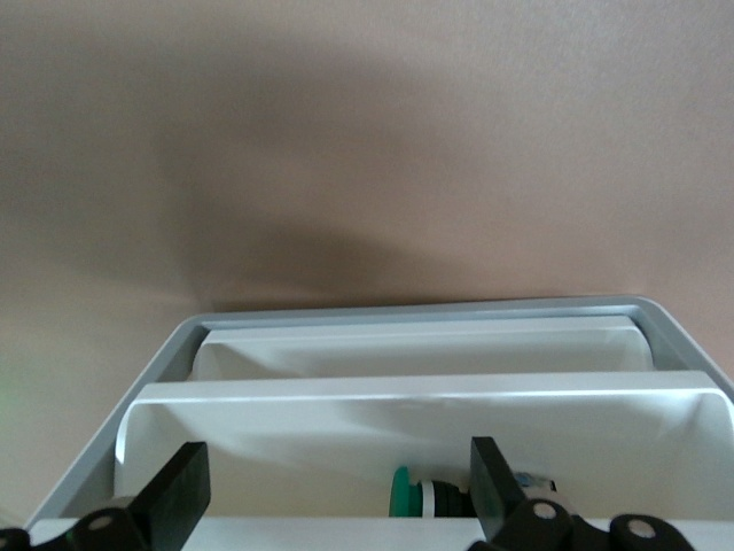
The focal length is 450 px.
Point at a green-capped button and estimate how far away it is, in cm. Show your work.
Position in the image: (404, 493)
Opposite edges: (391, 491), (421, 491)
Size in pixels = 421 − 391 = 30 px
Real size ≈ 1.4 cm
Depth = focal length × real size ÷ size in pixels = 450 × 1.4 ÷ 30 = 21.0 cm
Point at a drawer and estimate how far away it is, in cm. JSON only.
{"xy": [426, 396], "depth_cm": 18.9}
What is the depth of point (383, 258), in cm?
25.7
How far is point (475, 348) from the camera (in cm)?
25.3
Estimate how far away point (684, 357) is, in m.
0.205
